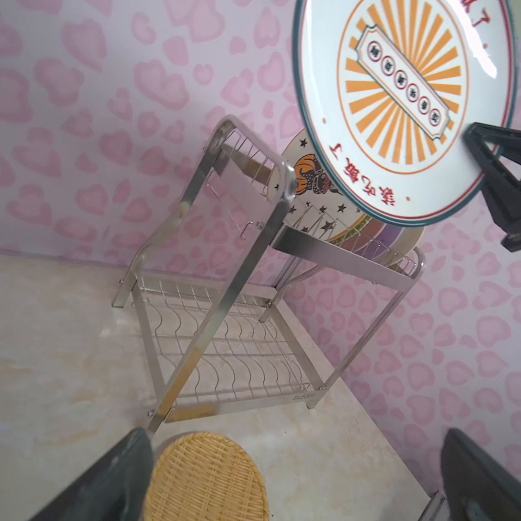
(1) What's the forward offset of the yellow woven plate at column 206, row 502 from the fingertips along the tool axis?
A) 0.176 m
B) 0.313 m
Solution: A
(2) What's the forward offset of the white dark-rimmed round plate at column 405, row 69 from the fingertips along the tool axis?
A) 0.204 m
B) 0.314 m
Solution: A
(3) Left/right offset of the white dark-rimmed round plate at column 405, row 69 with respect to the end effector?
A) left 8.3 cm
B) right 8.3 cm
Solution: B
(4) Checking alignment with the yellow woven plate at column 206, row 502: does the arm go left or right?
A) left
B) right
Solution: A
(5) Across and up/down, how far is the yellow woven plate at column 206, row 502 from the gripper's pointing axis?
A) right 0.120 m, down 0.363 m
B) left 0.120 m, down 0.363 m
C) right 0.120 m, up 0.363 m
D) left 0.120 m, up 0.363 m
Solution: B
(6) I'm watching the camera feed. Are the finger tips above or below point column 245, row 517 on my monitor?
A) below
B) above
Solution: B
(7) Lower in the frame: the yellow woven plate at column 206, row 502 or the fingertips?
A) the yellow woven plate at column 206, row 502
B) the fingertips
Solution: A
